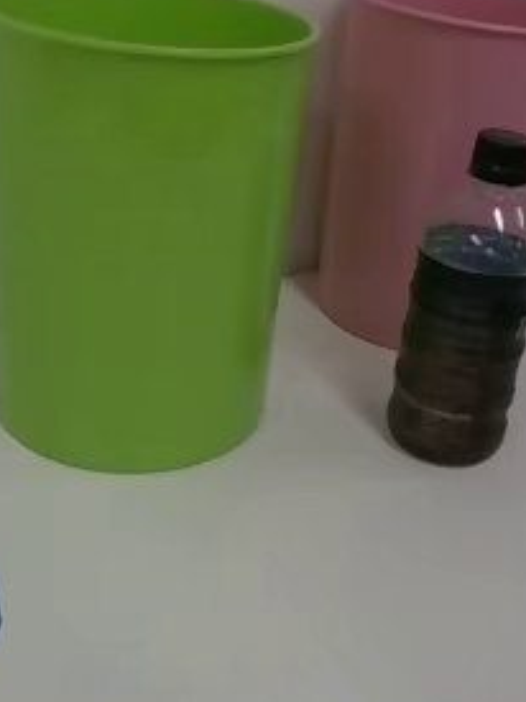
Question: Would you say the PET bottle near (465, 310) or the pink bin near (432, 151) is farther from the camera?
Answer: pink bin

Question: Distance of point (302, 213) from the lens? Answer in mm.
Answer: 694

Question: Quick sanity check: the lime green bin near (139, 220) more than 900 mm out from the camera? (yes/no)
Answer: No.

